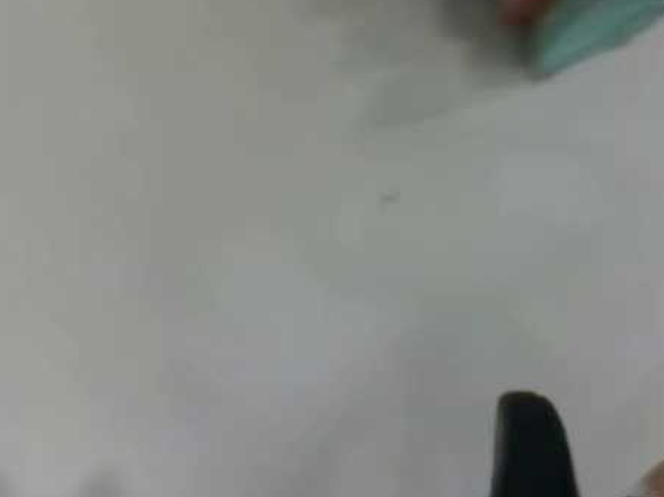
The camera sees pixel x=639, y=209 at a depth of 64.6 centimetres.
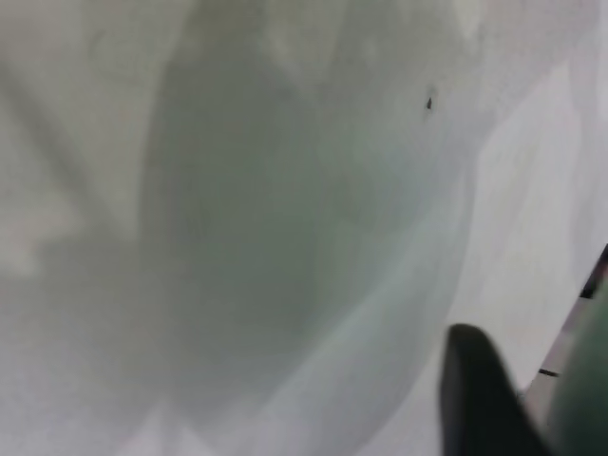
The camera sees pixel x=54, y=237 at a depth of 12.5 centimetres.
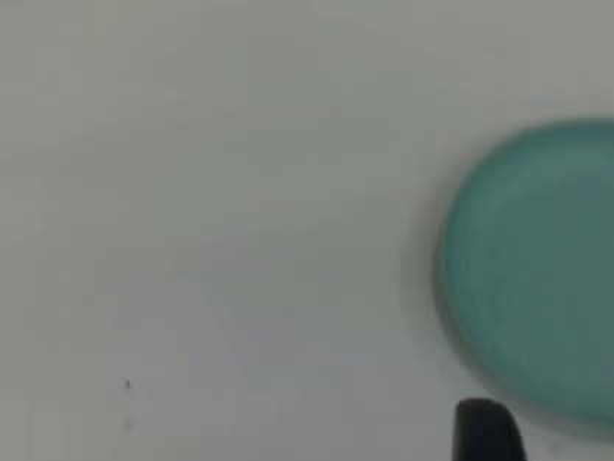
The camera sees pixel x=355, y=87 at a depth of 59.4 centimetres.
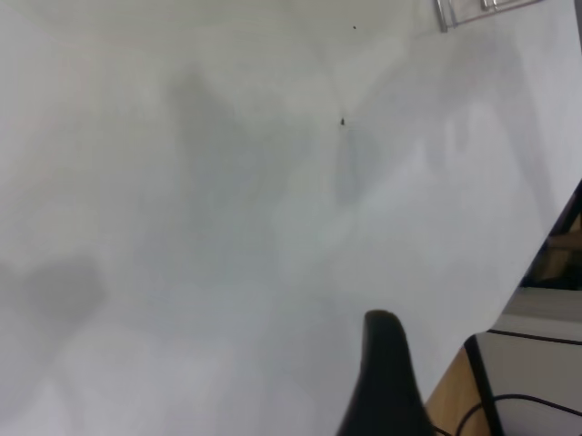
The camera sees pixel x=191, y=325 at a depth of 28.2 centimetres.
